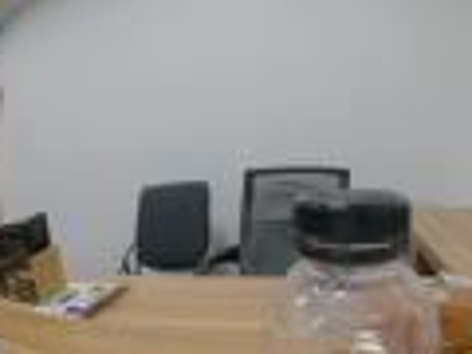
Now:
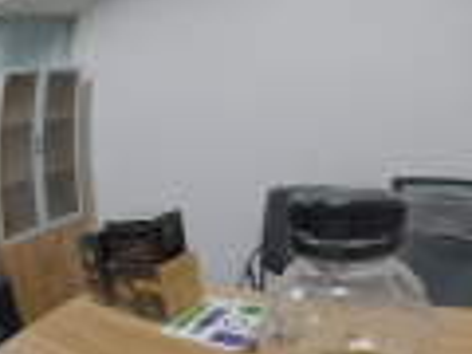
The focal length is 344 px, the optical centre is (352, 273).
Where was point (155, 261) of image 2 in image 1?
[28, 254]
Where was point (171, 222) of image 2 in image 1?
[39, 222]
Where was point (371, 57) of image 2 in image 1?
[236, 56]
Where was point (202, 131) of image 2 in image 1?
[87, 136]
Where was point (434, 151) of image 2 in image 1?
[290, 142]
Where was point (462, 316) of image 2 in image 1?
[254, 283]
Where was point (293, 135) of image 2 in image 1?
[163, 135]
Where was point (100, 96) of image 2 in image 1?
[8, 106]
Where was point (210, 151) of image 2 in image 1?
[93, 154]
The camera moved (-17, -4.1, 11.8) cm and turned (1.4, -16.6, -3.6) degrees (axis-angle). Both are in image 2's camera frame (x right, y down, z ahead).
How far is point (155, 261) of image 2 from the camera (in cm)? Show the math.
In image 1: (28, 254)
Lens distortion: too large to triangulate
Estimated depth ≈ 46.1 cm
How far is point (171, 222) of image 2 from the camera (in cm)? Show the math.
In image 1: (39, 222)
Lens distortion: too large to triangulate
Estimated depth ≈ 47.7 cm
